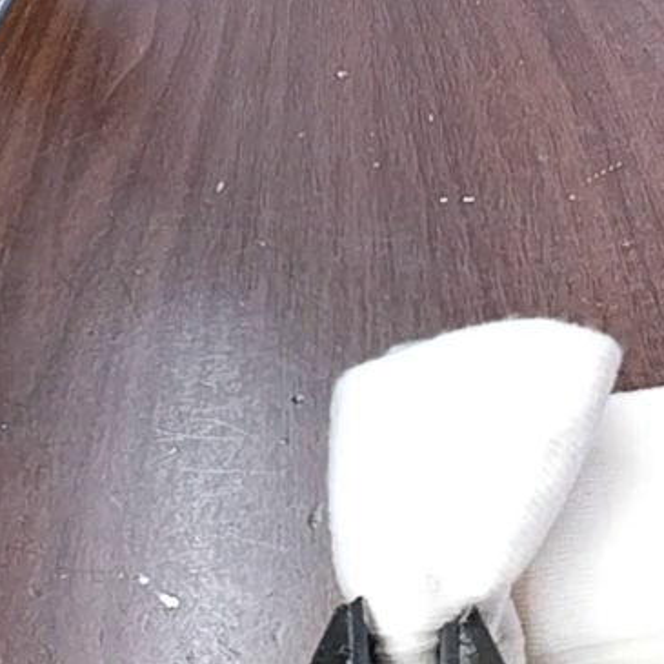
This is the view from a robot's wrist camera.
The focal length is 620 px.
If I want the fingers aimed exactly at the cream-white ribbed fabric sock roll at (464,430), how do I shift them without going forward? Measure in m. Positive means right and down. 0.007, -0.037
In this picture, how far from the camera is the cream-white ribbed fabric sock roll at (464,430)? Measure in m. 0.083
